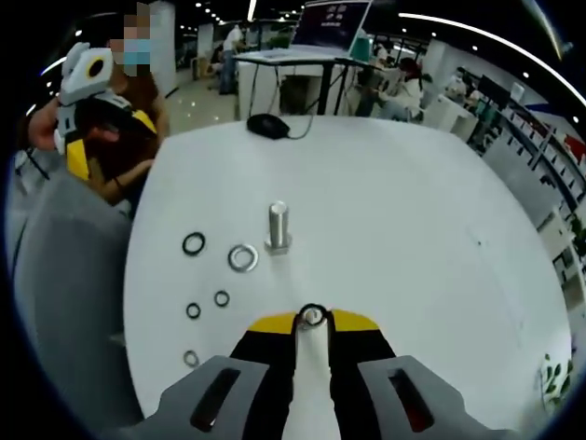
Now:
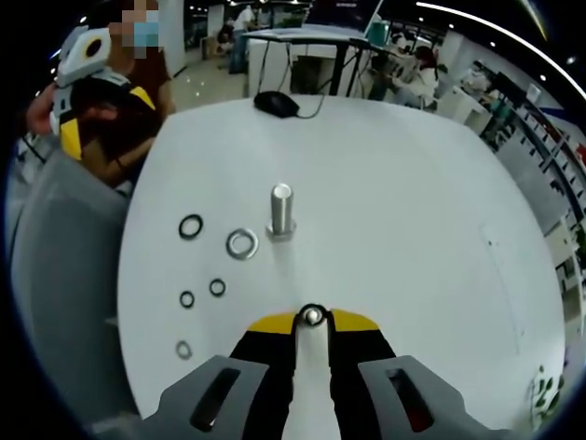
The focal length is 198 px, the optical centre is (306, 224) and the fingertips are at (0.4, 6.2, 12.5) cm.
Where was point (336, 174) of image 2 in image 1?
[327, 190]
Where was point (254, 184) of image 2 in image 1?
[251, 202]
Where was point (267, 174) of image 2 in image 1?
[263, 193]
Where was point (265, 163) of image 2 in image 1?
[260, 183]
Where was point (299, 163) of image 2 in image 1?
[292, 182]
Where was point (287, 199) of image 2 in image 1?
[283, 214]
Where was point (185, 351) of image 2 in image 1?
[192, 360]
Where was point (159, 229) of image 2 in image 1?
[163, 247]
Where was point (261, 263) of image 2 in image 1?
[261, 275]
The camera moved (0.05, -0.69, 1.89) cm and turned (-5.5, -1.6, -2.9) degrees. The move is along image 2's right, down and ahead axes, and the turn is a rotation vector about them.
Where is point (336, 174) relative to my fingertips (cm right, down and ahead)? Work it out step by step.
Match in image 1: (327, 190)
Lens distortion: small
With the camera's turn undone = (327, 190) rotated by (5.5, 1.6, 2.9) degrees = (335, 171)
Shift in y = 171 - 174 = -3 px, too small to triangulate
Depth by eye ≈ 28.1 cm
Right of the camera ≈ 4.5 cm
Down from the camera ≈ -7.3 cm
From the fingertips = (right, down, depth) - fingertips = (4.5, -7.3, 28.1) - (0.4, 6.2, 12.5) = (4.1, -13.5, 15.6) cm
Between the fingers? no
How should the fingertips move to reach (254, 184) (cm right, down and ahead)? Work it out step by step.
Match in image 1: (251, 202)
Lens distortion: small
With the camera's turn undone = (251, 202) rotated by (5.5, 1.6, 2.9) degrees = (258, 180)
Shift in x = 258 - 254 = 4 px, too small to triangulate
Depth by eye ≈ 25.4 cm
Right of the camera ≈ -6.9 cm
Down from the camera ≈ -5.4 cm
From the fingertips = (right, down, depth) - fingertips = (-6.9, -5.4, 25.4) - (0.4, 6.2, 12.5) = (-7.3, -11.6, 12.9) cm
Between the fingers? no
